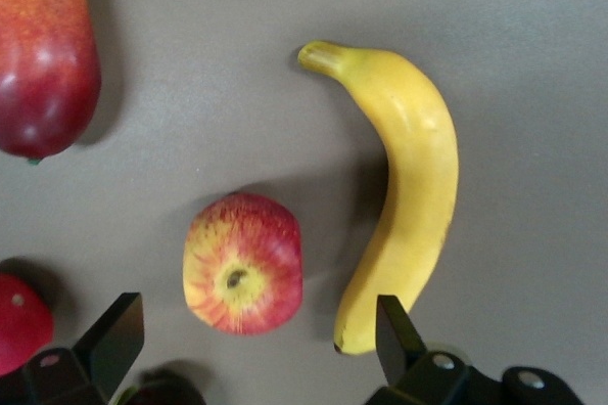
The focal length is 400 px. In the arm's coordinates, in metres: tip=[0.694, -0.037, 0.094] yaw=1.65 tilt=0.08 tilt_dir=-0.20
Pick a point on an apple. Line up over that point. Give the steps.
Apple: pixel (243, 279)
Where the gripper would land: (264, 280)
Error right in the image ≈ -0.011 m
Error up in the image ≈ -0.002 m
Image right, in the arm's axes = (cos(yaw), sin(yaw)) = (cos(1.65), sin(1.65)) = (-0.079, 0.997)
Image up, in the arm's axes = (-sin(yaw), cos(yaw)) = (-0.997, -0.079)
Move = error right · image right + error up · image up = -0.011 · (-0.079, 0.997) + (-0.002) · (-0.997, -0.079) = (0.003, -0.011) m
Target = tip + move = (0.694, -0.037) + (0.003, -0.011) = (0.697, -0.048) m
Distance to move = √(0.003² + (-0.011)²) = 0.011 m
Lined up before the move (within 0.02 m)? 0.011 < 0.02, so yes
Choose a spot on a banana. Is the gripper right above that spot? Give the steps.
Banana: pixel (400, 100)
Where the gripper would land: (264, 280)
Error right in the image ≈ 0.071 m
Error up in the image ≈ 0.087 m
Image right, in the arm's axes = (cos(yaw), sin(yaw)) = (cos(1.65), sin(1.65)) = (-0.079, 0.997)
Image up, in the arm's axes = (-sin(yaw), cos(yaw)) = (-0.997, -0.079)
Move = error right · image right + error up · image up = 0.071 · (-0.079, 0.997) + 0.087 · (-0.997, -0.079) = (-0.092, 0.064) m
Target = tip + move = (0.694, -0.037) + (-0.092, 0.064) = (0.602, 0.027) m
Distance to move = √((-0.092)² + 0.064²) = 0.112 m
Lined up (within 0.02 m)? 0.112 ≥ 0.02, so no
